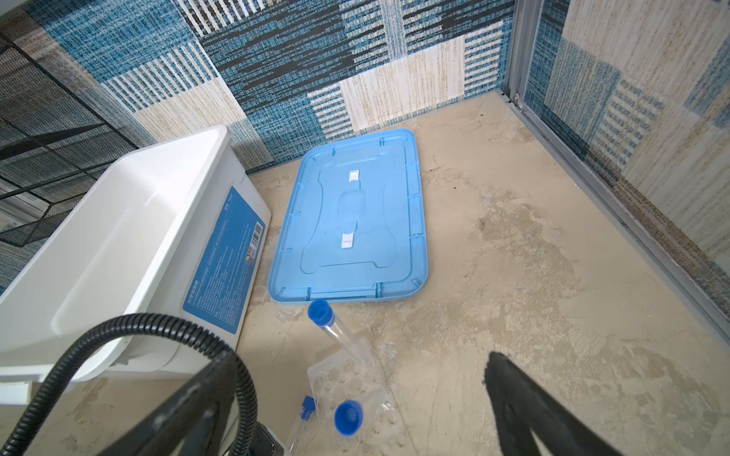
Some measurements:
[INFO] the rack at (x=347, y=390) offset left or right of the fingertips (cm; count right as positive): -1.4
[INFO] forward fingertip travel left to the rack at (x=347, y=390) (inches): 4.9
